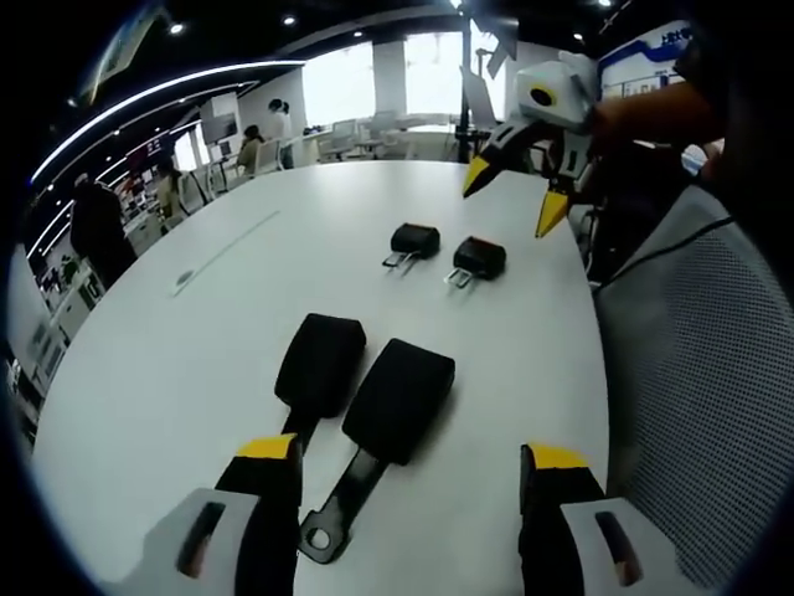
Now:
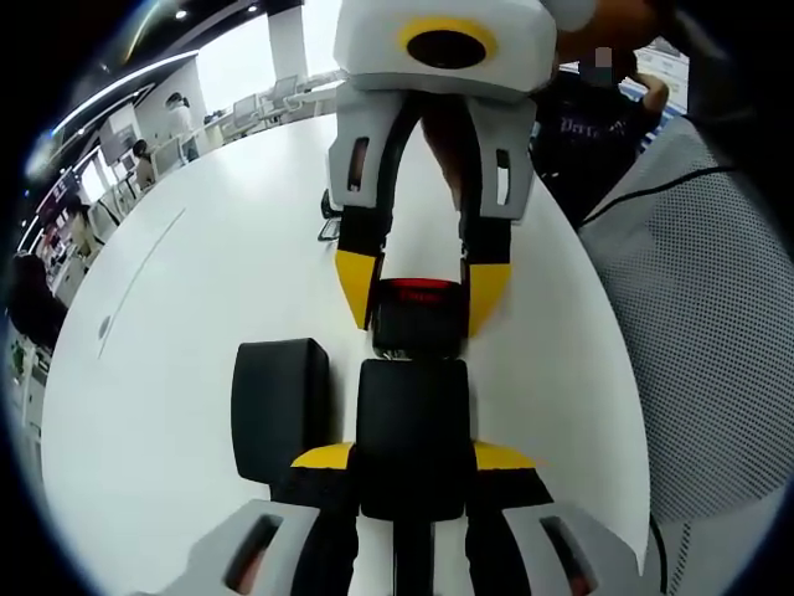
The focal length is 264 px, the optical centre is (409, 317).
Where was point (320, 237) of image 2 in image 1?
[384, 263]
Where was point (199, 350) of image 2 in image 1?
[271, 313]
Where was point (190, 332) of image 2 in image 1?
[268, 299]
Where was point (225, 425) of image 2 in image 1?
[274, 364]
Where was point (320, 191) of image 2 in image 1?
[394, 227]
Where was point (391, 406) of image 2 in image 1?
[394, 367]
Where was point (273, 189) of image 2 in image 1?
[357, 215]
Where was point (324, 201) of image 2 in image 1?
[394, 235]
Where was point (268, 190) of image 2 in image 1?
[353, 215]
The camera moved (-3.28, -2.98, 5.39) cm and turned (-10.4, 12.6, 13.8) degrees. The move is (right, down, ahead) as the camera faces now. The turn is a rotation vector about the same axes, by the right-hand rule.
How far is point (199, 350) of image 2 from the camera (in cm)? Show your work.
Match in image 1: (271, 313)
Lens distortion: too large to triangulate
Depth: about 15.1 cm
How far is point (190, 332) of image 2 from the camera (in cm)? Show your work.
Match in image 1: (268, 299)
Lens distortion: too large to triangulate
Depth: about 15.9 cm
